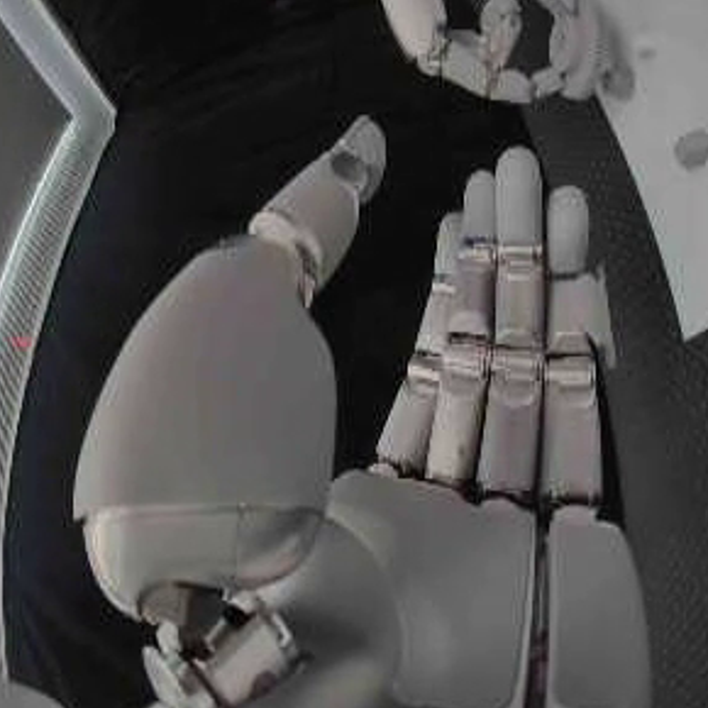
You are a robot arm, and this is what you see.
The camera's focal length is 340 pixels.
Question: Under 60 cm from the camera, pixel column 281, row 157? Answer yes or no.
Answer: No

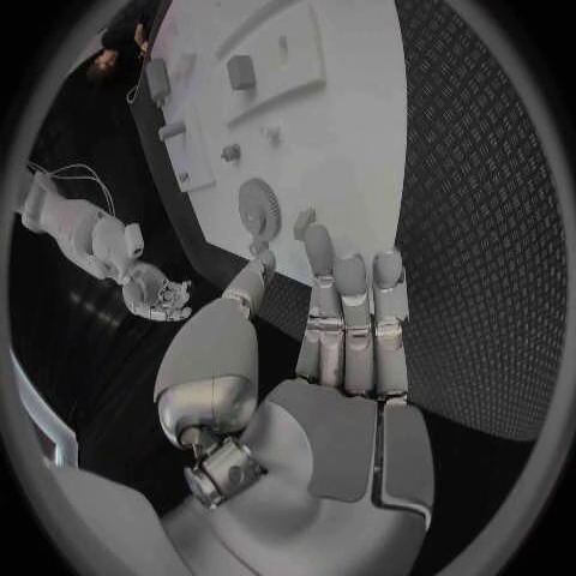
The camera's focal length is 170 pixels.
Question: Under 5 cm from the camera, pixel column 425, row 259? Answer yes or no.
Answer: No

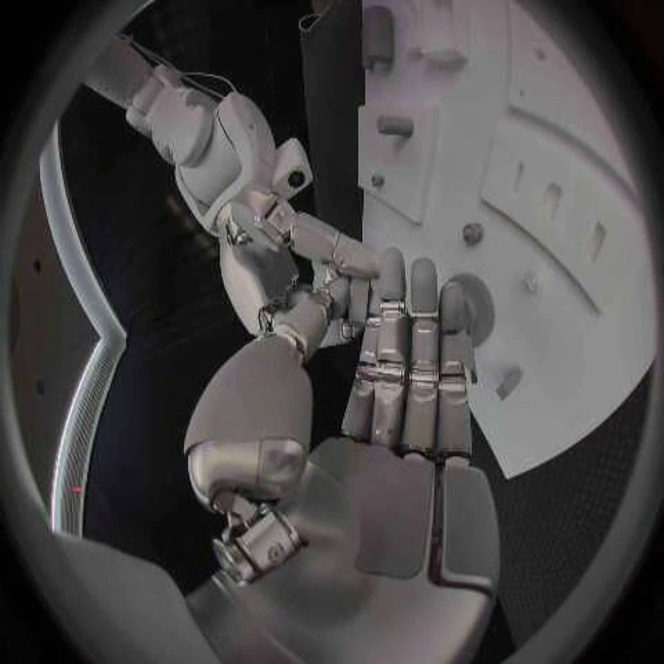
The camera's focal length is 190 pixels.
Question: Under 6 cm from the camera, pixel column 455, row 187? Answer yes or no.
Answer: No

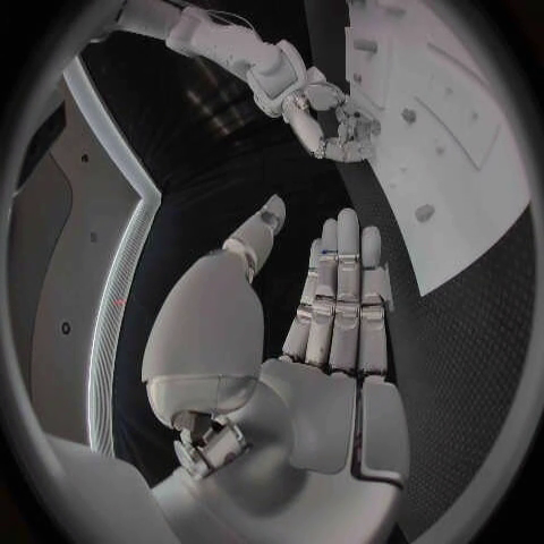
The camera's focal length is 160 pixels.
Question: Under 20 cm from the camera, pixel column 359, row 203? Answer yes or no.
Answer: No

